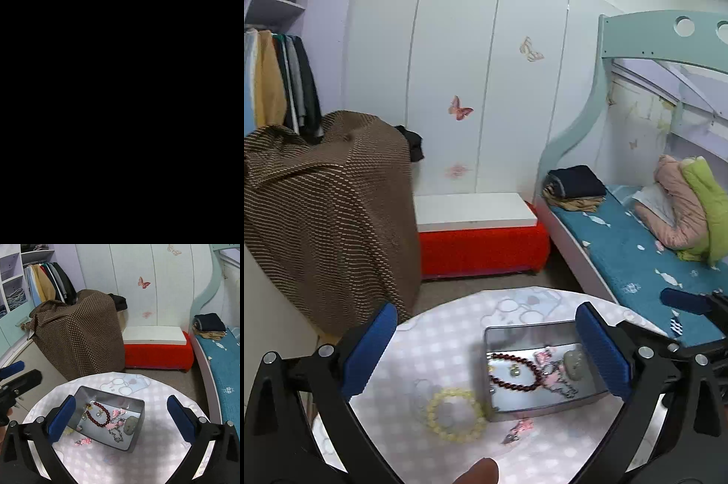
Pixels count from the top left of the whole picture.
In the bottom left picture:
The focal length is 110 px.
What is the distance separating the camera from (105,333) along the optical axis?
0.762 meters

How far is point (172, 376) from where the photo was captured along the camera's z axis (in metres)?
1.102

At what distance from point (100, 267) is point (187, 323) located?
110.5 centimetres

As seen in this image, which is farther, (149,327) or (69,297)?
(149,327)

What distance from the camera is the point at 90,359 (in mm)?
631

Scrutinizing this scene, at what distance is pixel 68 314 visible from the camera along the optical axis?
509mm

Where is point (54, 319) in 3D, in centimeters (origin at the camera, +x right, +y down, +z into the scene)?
(-38.1, -25.8, 55.1)

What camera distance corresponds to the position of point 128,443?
0.617 feet

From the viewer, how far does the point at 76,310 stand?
0.538m

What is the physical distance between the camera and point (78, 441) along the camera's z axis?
0.201 m

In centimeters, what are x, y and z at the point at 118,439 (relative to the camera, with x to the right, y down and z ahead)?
(-0.3, 15.5, 19.7)

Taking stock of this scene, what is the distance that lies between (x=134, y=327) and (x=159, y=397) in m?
1.077

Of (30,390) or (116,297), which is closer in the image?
(30,390)

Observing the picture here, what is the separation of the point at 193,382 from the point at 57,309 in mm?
1462

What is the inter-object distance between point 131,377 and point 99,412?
0.425 feet

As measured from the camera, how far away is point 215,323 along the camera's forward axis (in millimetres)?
718

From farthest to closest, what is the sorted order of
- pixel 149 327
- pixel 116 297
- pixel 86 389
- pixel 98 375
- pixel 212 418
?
pixel 149 327 → pixel 116 297 → pixel 212 418 → pixel 98 375 → pixel 86 389
